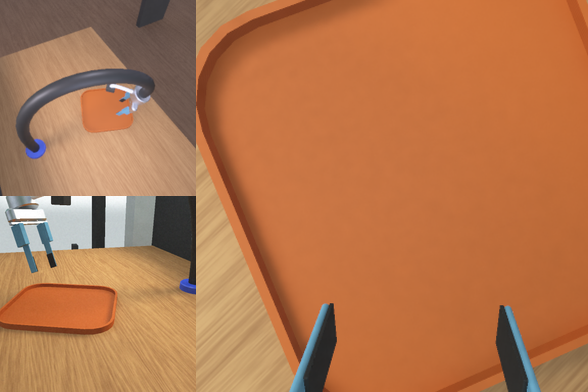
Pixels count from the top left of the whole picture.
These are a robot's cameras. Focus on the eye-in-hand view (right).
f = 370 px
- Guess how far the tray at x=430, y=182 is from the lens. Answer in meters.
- around 0.237 meters
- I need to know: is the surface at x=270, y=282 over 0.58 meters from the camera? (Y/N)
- N
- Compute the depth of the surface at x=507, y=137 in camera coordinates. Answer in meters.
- around 0.237 meters
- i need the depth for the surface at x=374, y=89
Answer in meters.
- around 0.238 meters
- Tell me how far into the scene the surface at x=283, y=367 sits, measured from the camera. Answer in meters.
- around 0.241 meters
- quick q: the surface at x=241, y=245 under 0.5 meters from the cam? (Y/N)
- Y
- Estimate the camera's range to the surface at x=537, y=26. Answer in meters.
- around 0.237 meters
